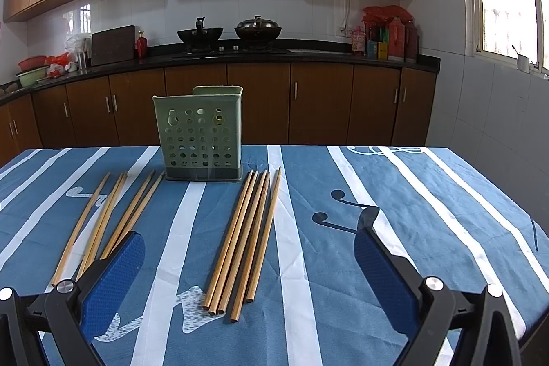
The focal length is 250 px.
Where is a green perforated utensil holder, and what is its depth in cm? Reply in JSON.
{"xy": [198, 135], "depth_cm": 37.3}
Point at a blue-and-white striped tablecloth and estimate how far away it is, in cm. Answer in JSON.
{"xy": [394, 221], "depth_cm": 30.3}
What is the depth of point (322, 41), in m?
1.854
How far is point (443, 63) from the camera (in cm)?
134.2
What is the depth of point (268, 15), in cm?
175.5
